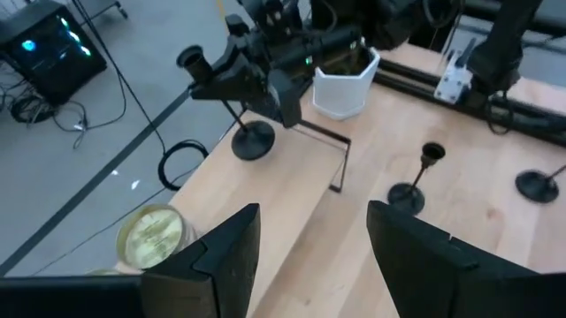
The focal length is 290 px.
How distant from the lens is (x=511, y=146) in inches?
23.78

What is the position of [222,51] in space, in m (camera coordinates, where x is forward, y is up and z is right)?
(2.160, 0.837, -0.477)

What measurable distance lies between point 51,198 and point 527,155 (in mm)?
2079

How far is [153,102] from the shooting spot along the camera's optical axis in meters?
1.93

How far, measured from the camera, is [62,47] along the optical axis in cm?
182.6

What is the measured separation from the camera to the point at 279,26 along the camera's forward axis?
0.28 metres

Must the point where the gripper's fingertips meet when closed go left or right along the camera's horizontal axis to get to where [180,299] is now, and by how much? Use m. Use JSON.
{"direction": "left", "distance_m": 0.027}

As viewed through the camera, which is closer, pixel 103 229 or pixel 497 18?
pixel 497 18

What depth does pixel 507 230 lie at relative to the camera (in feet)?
1.69

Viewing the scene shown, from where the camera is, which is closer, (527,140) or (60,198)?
(527,140)

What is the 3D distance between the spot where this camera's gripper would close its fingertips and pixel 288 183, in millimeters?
324

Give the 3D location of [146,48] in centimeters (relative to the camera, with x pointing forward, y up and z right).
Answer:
(227.1, 91.3, -111.2)

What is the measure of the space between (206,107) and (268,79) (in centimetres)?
168.3

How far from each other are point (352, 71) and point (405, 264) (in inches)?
21.89

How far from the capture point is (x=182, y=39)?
2288 millimetres

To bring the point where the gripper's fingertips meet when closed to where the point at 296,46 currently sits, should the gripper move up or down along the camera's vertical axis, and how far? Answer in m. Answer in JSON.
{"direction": "up", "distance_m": 0.148}

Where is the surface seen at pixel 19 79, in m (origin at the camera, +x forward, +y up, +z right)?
(2.066, 0.607, -1.942)

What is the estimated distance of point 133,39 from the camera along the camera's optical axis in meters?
2.34

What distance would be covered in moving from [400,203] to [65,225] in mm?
1679

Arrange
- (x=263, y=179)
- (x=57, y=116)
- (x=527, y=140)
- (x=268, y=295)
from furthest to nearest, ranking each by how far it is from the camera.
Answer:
(x=57, y=116) > (x=527, y=140) > (x=268, y=295) > (x=263, y=179)

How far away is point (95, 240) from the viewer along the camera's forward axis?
142.0 cm

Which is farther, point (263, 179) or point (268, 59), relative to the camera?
point (263, 179)

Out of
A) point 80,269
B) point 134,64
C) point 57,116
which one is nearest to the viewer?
point 80,269

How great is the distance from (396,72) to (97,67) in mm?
2181

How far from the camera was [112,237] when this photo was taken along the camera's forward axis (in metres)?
1.42

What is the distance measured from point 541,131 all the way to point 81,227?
1.86 metres

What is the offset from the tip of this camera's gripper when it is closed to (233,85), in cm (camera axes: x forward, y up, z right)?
(20.8, 10.5, -6.7)
